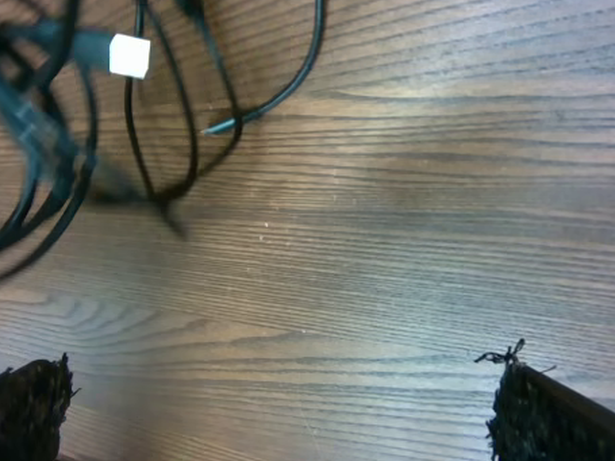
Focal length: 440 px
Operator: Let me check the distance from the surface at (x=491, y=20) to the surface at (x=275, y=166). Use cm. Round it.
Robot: 15
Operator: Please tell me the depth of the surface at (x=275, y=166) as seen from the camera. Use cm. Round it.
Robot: 29
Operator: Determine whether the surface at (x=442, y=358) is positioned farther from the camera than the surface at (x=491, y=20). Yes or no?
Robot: yes
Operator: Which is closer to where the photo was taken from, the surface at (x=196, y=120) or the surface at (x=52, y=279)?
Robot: surface at (x=196, y=120)
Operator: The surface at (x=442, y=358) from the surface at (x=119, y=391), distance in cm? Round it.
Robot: 30
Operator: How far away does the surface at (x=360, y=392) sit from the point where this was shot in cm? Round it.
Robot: 31
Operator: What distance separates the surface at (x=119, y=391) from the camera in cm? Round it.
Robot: 41
